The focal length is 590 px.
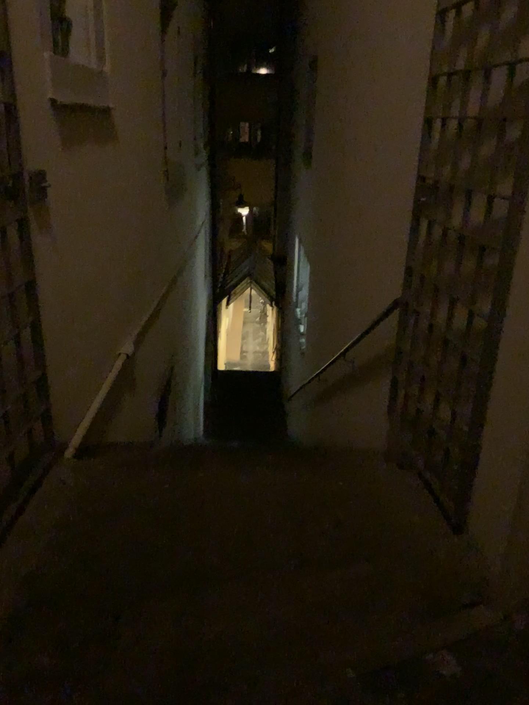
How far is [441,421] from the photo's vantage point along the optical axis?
2342 millimetres

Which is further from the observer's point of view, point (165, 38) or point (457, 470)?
point (165, 38)

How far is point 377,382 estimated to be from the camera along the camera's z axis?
4094 mm

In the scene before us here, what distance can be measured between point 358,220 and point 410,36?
4.74 ft

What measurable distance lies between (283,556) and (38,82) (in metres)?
1.86

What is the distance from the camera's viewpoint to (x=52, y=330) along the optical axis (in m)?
2.55

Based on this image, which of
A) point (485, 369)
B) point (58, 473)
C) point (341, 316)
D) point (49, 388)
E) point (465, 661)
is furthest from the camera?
point (341, 316)

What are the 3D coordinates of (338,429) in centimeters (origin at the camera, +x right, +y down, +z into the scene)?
(57, 64, 438)

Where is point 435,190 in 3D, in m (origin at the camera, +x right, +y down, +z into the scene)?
(0.74, -0.67, 2.52)

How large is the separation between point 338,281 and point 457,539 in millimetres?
2750

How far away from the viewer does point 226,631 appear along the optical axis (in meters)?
1.65

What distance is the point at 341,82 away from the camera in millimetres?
4664

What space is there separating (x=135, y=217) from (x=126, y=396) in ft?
4.07

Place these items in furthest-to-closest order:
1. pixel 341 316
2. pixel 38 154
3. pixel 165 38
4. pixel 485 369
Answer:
pixel 165 38, pixel 341 316, pixel 38 154, pixel 485 369

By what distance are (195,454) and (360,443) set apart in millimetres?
1927

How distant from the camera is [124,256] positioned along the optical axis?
12.5ft

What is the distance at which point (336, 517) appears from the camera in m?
2.14

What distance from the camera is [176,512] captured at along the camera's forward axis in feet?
7.02

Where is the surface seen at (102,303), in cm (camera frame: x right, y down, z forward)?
(-92, -24, 333)

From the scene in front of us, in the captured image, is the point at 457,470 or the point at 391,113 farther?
the point at 391,113

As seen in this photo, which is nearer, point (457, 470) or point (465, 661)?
point (465, 661)

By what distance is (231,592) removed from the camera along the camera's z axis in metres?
1.79

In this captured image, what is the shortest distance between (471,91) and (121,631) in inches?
82.9
